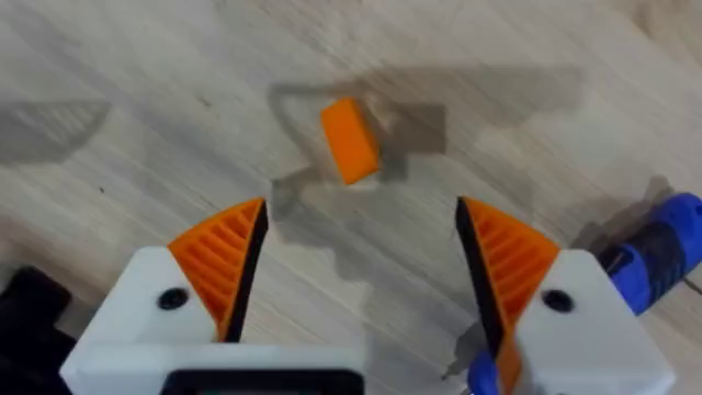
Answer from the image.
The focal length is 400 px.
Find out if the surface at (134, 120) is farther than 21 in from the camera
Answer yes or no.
no
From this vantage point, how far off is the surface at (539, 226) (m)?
0.298 m
